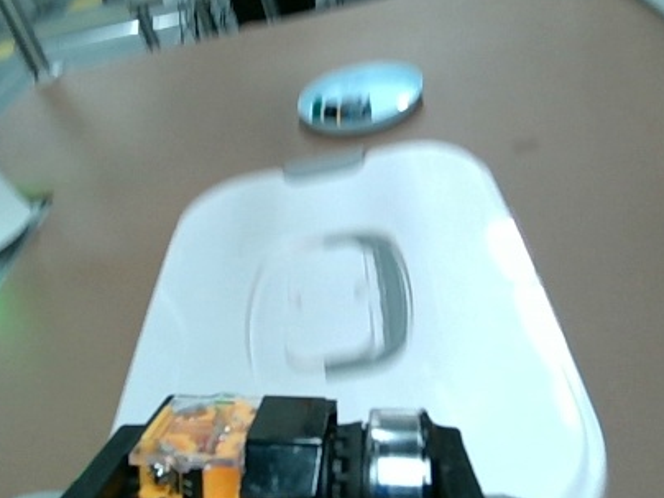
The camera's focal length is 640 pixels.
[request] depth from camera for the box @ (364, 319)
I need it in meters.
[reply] Estimated at 0.584 m.
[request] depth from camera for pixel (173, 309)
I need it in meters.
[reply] Estimated at 0.654 m.
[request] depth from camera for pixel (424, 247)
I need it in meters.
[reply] Estimated at 0.649 m.
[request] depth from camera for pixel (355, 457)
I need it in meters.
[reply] Estimated at 0.137 m.
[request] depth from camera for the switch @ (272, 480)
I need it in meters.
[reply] Estimated at 0.130 m.
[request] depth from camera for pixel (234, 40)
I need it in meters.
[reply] Estimated at 1.325 m.
